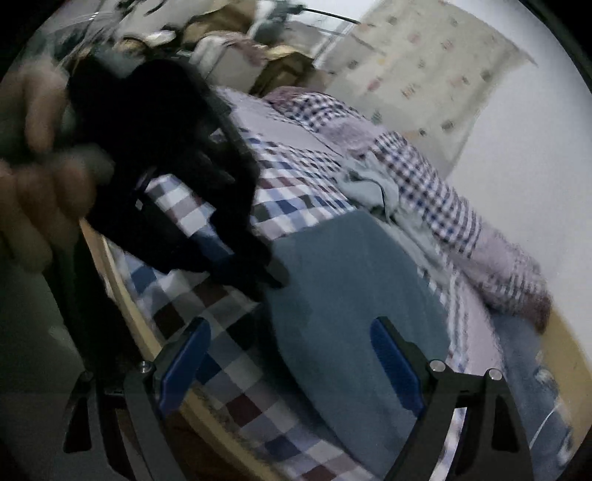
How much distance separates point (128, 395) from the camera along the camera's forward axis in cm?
5.0

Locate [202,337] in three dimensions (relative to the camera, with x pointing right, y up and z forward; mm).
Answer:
(-45, -40, 103)

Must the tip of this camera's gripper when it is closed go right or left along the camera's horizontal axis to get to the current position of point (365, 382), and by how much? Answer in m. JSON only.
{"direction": "right", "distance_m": 0.061}

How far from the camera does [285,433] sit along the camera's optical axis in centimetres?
13.6

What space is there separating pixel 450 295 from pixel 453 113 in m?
1.264

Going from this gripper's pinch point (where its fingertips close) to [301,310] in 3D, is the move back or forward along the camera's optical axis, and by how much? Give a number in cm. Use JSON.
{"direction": "forward", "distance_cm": 5.6}

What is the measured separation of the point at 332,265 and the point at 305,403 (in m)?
0.143

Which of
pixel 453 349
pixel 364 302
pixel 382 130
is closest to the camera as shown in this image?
pixel 364 302

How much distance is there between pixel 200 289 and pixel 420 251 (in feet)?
1.641

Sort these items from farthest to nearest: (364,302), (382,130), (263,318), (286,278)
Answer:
1. (382,130)
2. (364,302)
3. (263,318)
4. (286,278)

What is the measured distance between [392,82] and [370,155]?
996mm

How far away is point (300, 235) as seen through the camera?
0.821 feet

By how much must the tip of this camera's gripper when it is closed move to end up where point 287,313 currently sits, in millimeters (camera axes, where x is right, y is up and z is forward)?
(-5, -8, 45)

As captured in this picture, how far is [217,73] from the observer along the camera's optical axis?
3.147ft

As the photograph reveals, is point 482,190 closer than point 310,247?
No

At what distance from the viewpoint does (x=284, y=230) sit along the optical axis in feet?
0.829

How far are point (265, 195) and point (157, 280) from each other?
0.550ft

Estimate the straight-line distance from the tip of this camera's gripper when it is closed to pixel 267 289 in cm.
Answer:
4.0

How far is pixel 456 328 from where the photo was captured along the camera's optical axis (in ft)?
1.376

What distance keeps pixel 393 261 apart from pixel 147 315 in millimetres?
311

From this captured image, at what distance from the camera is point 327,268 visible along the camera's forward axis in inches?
9.25

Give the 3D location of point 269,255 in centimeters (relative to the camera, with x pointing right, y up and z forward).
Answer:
(-1.5, 0.1, 14.7)

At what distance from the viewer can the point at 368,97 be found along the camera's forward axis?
123.4 centimetres

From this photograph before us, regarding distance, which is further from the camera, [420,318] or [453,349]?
[453,349]

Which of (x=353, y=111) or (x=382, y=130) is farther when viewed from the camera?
(x=353, y=111)

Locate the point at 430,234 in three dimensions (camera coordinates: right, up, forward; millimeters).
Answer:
(583, 96, 828)

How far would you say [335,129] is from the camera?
915 millimetres
